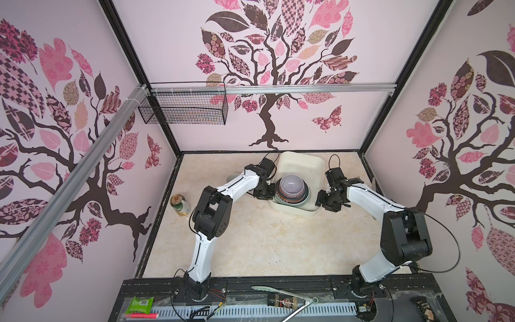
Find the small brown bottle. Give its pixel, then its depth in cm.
(275, 300), 70.4 cm
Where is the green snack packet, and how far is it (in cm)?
(140, 305), 71.1 cm
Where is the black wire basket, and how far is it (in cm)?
(169, 102), 95.3 cm
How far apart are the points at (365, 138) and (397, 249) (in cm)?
89.5
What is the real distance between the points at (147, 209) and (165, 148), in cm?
36.3
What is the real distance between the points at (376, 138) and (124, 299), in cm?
143.8
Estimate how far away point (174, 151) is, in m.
1.217
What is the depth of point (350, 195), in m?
0.646
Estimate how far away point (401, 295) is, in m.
0.746
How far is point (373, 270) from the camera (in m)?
0.601
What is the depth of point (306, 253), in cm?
85.3
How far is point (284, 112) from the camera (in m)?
1.074
